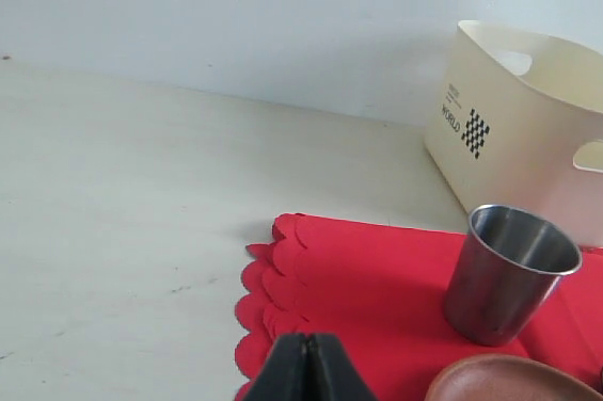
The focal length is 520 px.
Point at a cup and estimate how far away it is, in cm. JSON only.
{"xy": [509, 272], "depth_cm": 32.9}
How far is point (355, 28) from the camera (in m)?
0.600
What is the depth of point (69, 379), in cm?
28.6
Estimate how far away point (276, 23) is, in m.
0.591
